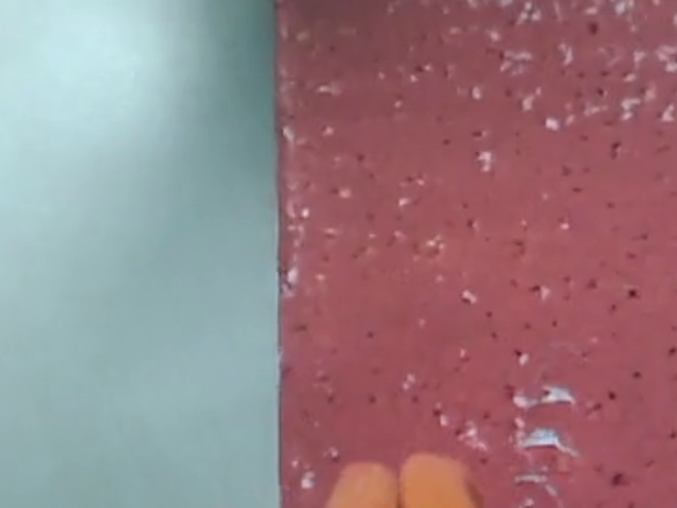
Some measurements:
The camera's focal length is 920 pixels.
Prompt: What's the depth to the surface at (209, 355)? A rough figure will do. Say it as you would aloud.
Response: Twenty-two centimetres

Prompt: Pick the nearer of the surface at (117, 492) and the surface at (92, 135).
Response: The surface at (117, 492)

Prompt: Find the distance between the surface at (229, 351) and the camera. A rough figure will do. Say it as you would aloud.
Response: Twenty-two centimetres

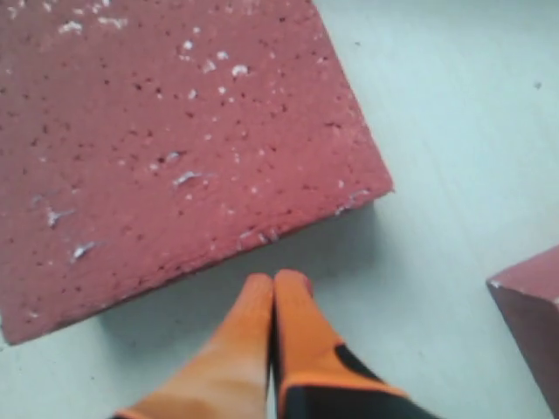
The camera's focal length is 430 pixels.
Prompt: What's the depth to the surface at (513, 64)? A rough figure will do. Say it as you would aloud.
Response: Sixteen centimetres

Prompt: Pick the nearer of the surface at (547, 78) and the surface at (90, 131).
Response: The surface at (90, 131)

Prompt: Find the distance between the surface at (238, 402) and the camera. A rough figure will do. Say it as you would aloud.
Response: Six centimetres

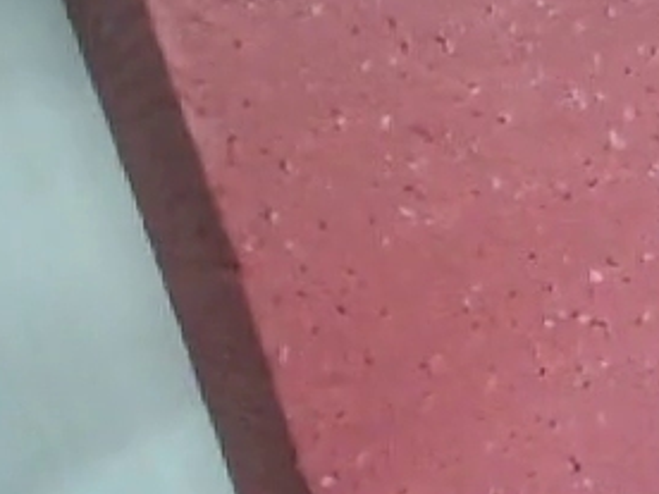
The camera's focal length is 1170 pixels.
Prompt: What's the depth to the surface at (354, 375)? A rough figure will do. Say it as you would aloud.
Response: Eighteen centimetres

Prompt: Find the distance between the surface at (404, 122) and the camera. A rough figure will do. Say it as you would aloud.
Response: Nineteen centimetres

